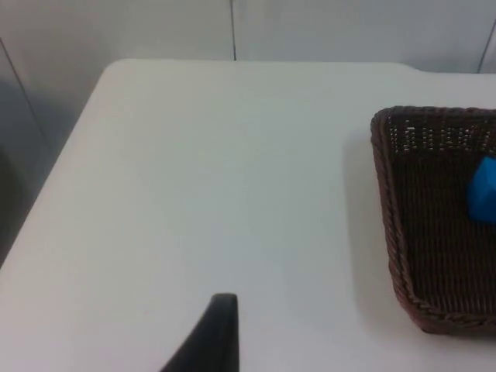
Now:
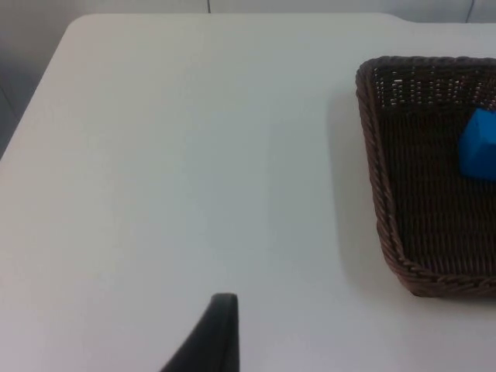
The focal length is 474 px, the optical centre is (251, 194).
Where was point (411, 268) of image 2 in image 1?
[420, 306]
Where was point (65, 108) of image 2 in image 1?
[101, 146]
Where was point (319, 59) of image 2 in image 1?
[337, 105]
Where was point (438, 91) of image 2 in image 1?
[449, 139]
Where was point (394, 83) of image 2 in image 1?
[407, 130]
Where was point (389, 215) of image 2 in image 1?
[400, 254]
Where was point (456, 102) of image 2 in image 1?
[465, 149]
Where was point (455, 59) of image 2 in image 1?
[465, 110]
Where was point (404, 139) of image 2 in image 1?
[416, 183]
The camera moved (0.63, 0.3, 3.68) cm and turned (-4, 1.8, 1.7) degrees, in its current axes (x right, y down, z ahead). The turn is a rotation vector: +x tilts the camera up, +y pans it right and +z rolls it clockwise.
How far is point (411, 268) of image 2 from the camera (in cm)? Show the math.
Same point in image 1: (420, 306)
Lens distortion: small
With the camera's turn undone = (420, 306) rotated by (4, -1.8, -1.7) degrees = (404, 266)
Disparity in x = 404 − 411 = -7 px, too small to triangulate
Depth ≈ 37.6 cm
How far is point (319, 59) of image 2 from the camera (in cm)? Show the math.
Same point in image 1: (337, 105)
Lens distortion: small
With the camera's turn undone = (337, 105) rotated by (4, -1.8, -1.7) degrees = (320, 68)
Disparity in y = 68 − 59 = 9 px, too small to triangulate
Depth ≈ 65.8 cm
